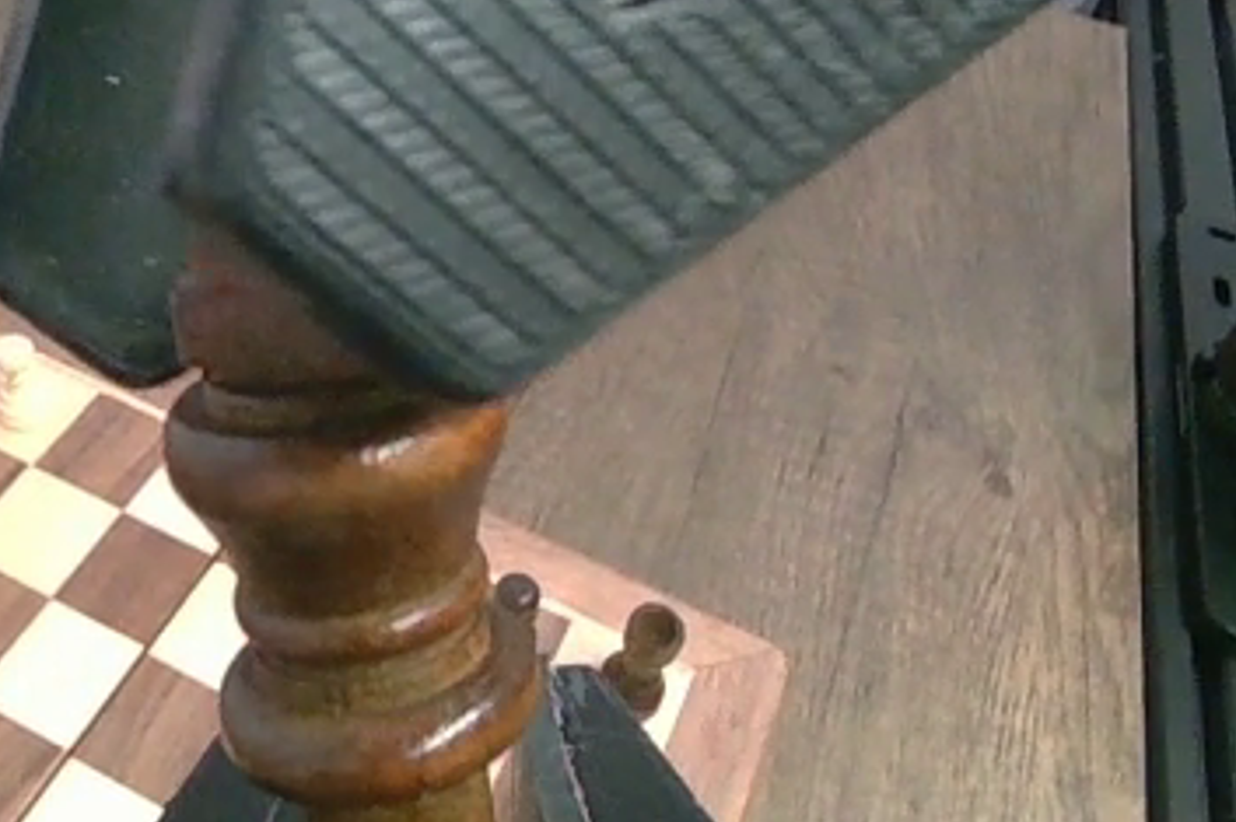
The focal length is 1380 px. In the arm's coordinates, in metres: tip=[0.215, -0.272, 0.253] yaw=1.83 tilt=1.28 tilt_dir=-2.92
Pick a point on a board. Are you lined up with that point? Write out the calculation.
Board: pixel (15, 715)
Where the gripper would land if lowered straight down: (432, 752)
Gap right in the image ≈ -0.076 m
Gap up in the image ≈ 0.118 m
Image right, in the arm's axes = (cos(yaw), sin(yaw)) = (cos(1.83), sin(1.83)) = (-0.256, 0.967)
Image up, in the arm's axes = (-sin(yaw), cos(yaw)) = (-0.967, -0.256)
Move = gap right · image right + gap up · image up = -0.076 · (-0.256, 0.967) + 0.118 · (-0.967, -0.256) = (-0.095, -0.104) m
New position = tip + move = (0.215, -0.272) + (-0.095, -0.104) = (0.120, -0.376) m
Distance to move = √((-0.095)² + (-0.104)²) = 0.141 m
Lined up (within 0.02 m)? 0.141 ≥ 0.02, so no
